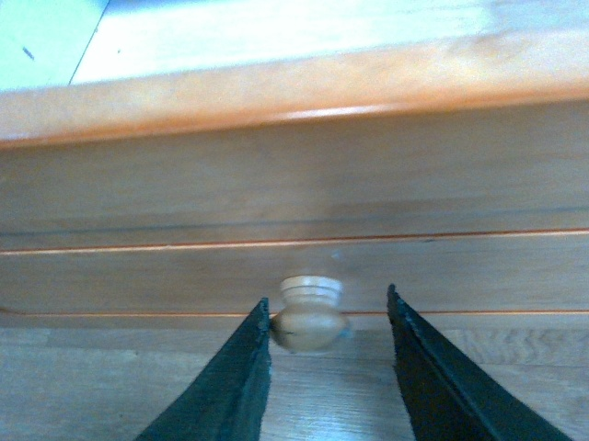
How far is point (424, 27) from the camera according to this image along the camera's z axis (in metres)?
0.22

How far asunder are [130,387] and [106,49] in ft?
1.29

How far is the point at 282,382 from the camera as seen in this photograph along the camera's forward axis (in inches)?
16.80

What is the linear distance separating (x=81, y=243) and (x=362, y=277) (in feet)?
0.25

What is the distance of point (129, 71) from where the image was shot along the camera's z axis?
0.25 metres

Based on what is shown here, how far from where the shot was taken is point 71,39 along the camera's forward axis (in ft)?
0.80

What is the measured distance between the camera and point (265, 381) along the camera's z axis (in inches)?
3.39

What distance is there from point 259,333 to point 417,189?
0.149ft

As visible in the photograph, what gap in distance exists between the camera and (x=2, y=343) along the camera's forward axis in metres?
0.52

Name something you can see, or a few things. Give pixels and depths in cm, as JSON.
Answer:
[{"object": "knob", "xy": [309, 316], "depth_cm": 10.0}]

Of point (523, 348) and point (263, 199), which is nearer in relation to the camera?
point (263, 199)

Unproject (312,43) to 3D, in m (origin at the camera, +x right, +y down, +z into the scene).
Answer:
(0.011, -0.117, 0.235)

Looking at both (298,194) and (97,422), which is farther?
(97,422)

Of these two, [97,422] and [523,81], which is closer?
[523,81]

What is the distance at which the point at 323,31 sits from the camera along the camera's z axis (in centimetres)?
23.7

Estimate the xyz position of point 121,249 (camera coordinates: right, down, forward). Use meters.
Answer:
(-0.047, 0.007, 0.099)

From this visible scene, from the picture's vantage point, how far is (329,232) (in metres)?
0.08

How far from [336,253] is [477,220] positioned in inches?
1.28
